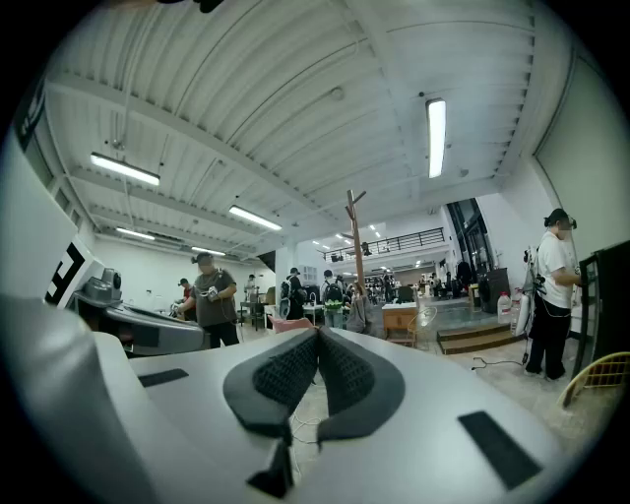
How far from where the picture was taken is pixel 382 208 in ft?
13.42

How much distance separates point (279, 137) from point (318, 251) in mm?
4268

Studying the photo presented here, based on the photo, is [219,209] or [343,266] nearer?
[219,209]

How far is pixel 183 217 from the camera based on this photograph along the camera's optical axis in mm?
3737

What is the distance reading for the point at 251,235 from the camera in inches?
209.22

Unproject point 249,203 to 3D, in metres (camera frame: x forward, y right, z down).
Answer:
(3.615, -1.746, -1.259)

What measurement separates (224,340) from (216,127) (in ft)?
10.78

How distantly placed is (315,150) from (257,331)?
559.9 centimetres

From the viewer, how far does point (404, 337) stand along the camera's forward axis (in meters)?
2.78

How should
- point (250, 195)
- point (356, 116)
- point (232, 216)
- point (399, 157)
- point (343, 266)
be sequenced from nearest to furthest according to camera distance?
point (356, 116) → point (399, 157) → point (250, 195) → point (232, 216) → point (343, 266)

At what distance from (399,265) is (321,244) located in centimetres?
294.1

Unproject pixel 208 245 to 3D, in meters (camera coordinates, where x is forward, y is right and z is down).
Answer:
(5.468, -4.544, -0.237)

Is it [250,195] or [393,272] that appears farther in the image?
[393,272]

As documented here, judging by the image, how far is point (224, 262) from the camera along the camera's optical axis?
6106 millimetres

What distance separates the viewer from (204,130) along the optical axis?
62.70 inches

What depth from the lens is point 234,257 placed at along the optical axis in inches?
247.13

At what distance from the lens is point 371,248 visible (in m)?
5.18

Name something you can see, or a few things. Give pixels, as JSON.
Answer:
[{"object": "stand", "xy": [359, 255]}]
